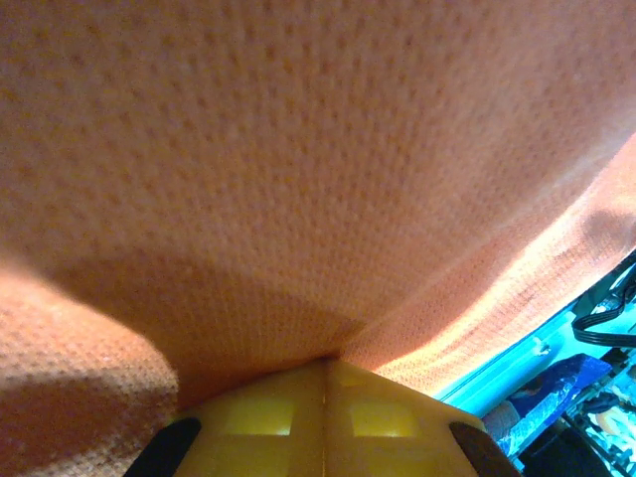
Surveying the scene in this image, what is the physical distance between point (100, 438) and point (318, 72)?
7.1 cm

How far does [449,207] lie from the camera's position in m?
0.070

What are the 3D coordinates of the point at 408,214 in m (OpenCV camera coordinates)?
(0.015, -0.004, 0.066)

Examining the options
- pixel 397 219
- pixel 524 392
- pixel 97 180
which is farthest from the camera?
pixel 524 392

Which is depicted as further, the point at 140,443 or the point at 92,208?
the point at 140,443

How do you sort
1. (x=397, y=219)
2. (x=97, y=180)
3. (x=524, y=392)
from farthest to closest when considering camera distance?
(x=524, y=392)
(x=397, y=219)
(x=97, y=180)

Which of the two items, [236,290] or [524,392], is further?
[524,392]

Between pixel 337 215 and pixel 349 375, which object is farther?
pixel 349 375

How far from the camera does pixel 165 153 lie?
0.044 metres

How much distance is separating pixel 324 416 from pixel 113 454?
41 millimetres

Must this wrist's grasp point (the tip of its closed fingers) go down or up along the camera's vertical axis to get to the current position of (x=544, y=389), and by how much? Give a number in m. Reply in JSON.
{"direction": "down", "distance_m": 0.092}

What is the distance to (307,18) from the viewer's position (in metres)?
0.041

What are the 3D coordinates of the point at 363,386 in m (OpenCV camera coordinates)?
(0.009, 0.029, 0.074)

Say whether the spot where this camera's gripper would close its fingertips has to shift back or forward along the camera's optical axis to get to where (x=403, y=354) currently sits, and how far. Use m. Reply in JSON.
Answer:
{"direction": "forward", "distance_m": 0.019}

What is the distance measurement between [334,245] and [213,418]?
0.114 feet

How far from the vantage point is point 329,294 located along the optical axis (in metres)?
0.071

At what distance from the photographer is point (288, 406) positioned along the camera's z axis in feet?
0.226

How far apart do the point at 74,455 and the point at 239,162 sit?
59 mm

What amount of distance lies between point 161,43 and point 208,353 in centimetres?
5.1

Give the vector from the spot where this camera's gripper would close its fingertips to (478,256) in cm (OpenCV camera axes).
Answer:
(4.2, -2.9, 1.0)

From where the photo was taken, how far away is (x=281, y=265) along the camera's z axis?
0.062 metres

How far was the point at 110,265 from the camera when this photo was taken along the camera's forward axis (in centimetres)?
5.0

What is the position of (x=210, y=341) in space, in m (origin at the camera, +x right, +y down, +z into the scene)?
(-0.019, 0.018, 0.067)

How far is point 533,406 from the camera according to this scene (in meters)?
0.310

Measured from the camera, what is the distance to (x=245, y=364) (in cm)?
7.6

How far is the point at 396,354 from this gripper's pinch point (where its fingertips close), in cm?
2.7

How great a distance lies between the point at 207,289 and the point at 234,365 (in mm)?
23
